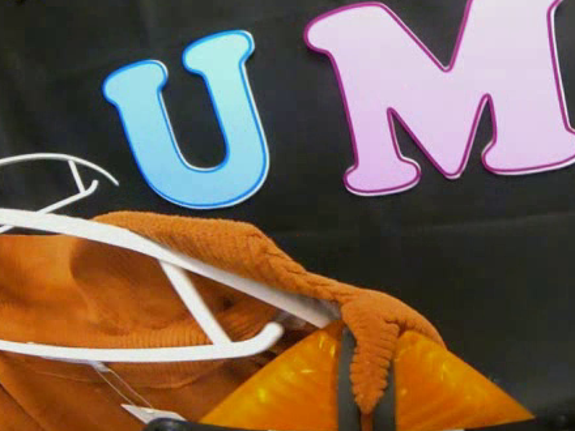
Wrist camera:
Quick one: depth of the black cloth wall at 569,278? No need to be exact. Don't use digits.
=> fifty-seven centimetres
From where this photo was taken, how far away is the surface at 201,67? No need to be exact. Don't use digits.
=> sixty-one centimetres
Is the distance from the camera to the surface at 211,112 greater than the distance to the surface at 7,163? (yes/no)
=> no
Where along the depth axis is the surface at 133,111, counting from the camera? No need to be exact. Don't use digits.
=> sixty-nine centimetres
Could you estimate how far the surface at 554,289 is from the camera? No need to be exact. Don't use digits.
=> fifty-eight centimetres
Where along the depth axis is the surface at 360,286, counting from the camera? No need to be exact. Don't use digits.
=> seventy centimetres
